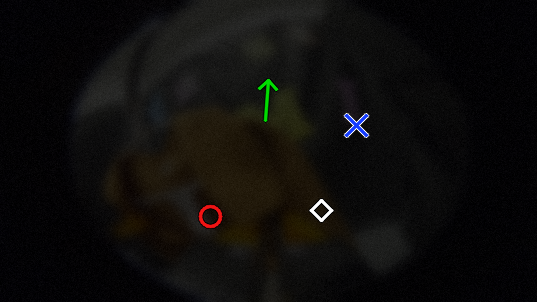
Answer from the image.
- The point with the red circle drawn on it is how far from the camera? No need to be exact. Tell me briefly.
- It's roughly 0.13 metres from the lens.
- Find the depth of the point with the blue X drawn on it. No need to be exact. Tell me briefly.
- Around 0.62 metres.
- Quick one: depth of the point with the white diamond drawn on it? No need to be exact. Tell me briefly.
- Estimated at 0.14 metres.
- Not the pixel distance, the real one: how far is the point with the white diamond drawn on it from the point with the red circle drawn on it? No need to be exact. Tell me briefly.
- Straight line: 0.13 metres.
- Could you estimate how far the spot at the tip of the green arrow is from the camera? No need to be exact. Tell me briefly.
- The depth is 0.61 metres.
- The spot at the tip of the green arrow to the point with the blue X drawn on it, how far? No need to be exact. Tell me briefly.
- Somewhere around 0.55 metres.
